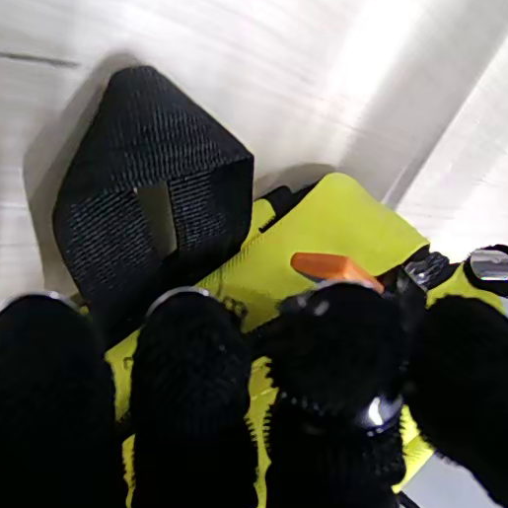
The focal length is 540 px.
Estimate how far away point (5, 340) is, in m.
0.075
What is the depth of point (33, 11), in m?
0.098
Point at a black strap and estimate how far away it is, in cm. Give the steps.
Pixel: (156, 143)
Opposite edges: (59, 249), (223, 128)
Size in the image = √((223 - 59)² + (249 - 128)²) = 204 px
Physical size ≈ 4.9 cm
Distance from the camera = focal length · physical size / size in the image = 540 · 4.9 / 204 = 13.0 cm
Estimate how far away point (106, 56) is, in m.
0.115
